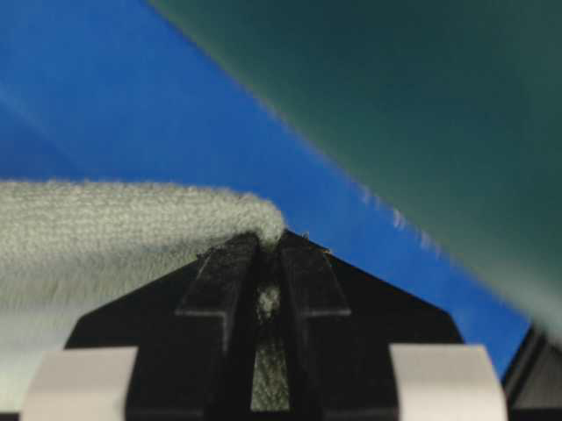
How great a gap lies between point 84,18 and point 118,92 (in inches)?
2.86

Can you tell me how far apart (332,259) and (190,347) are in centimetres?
5.0

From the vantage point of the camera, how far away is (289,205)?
48.3 cm

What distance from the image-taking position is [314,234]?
0.48 metres

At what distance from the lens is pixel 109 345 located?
80 millimetres

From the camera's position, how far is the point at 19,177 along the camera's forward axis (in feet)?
1.41

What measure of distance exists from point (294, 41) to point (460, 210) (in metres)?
0.19

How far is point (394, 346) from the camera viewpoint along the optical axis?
0.263ft

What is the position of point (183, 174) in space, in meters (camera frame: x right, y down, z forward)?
(-0.077, -0.036, 0.465)

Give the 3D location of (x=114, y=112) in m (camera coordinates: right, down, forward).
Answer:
(-0.132, -0.086, 0.464)

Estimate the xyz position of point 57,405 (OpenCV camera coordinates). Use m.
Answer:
(-0.028, 0.024, 0.073)

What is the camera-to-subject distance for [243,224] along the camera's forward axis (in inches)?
5.79

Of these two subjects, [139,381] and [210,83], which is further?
[210,83]

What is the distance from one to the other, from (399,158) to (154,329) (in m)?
0.40

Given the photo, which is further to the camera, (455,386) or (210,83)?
(210,83)

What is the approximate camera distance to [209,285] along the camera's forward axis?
0.10 m

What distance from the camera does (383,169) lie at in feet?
1.55

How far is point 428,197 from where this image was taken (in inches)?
18.34

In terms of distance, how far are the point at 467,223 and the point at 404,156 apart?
0.07 metres

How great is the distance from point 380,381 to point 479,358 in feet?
0.05

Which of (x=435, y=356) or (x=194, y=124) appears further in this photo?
(x=194, y=124)
